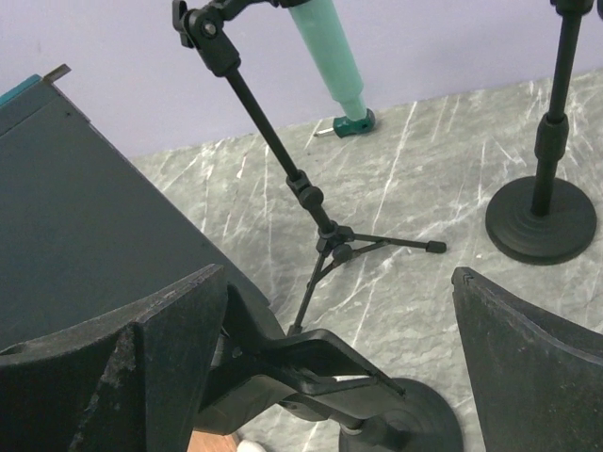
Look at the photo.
To slide the tripod seen at (198, 25) away from the centre of the photo, which side of it should you push on, right or left?
A: left B: right
B

Pushing it away from the image centre, which direction does the tripod seen at (198, 25) go: left or right?
A: left B: right
A

Would the round-based stand seen at (542, 240) survive a crop that discards the left half of the image?
A: yes B: no
A

